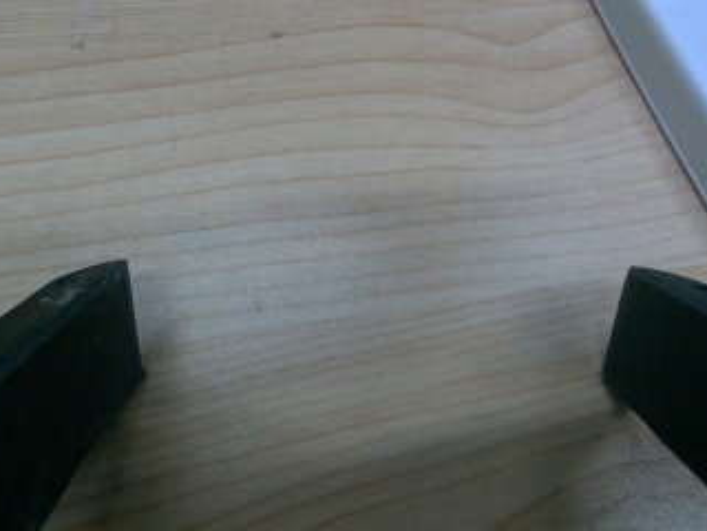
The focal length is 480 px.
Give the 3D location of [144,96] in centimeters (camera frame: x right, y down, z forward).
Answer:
(-5.4, -4.4, 12.0)

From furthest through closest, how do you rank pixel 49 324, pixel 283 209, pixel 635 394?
pixel 283 209, pixel 635 394, pixel 49 324

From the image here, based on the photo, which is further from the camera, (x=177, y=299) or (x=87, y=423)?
(x=177, y=299)

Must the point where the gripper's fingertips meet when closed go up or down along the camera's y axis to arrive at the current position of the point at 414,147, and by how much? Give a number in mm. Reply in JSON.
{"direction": "up", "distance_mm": 36}

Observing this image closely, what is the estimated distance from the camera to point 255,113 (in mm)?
120

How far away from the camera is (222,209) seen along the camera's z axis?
109 mm

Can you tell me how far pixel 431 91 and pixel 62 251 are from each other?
9.8 cm

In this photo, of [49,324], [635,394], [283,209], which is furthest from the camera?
[283,209]

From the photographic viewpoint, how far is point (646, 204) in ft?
0.383

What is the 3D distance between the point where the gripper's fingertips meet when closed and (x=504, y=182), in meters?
0.042

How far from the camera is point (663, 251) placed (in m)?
0.112

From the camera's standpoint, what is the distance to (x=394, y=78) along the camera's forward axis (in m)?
0.128

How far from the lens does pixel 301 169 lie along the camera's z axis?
0.114 m

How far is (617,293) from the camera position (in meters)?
0.107

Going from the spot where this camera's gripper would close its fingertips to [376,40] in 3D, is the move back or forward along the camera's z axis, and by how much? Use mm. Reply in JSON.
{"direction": "forward", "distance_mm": 20}

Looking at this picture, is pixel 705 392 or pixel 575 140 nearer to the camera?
pixel 705 392

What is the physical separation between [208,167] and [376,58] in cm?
5.5

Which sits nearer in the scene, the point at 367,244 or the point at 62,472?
the point at 62,472

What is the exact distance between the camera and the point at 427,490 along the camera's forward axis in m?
0.088

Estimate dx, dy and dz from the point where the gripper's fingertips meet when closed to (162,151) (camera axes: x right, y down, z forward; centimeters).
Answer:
(-5.0, -3.4, 0.1)

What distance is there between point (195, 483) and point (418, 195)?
0.251 feet

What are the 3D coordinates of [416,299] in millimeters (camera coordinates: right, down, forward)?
(13, 7, 103)

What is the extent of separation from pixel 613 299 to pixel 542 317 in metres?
0.017

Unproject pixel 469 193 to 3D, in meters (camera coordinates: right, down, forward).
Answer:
(0.027, -0.017, 0.115)

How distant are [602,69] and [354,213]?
83 millimetres

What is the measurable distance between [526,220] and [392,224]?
3.1cm

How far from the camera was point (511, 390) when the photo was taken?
9.7 centimetres
